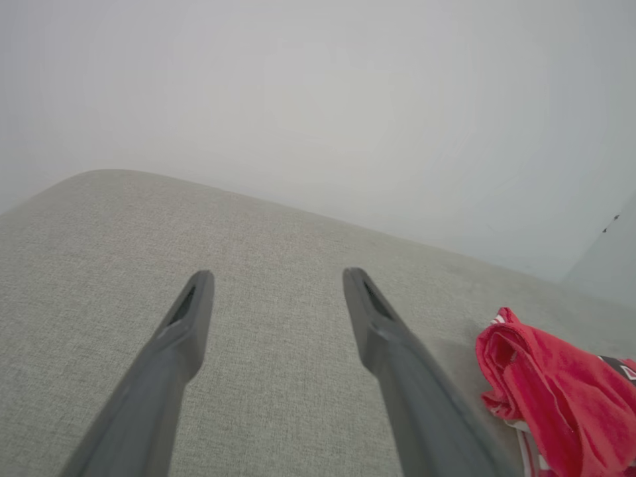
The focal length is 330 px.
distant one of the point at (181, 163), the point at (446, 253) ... the point at (181, 163)
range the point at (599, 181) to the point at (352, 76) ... 22 in
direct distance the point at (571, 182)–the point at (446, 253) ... 16 in
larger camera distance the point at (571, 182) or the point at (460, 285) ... the point at (571, 182)
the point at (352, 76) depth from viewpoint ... 22 in
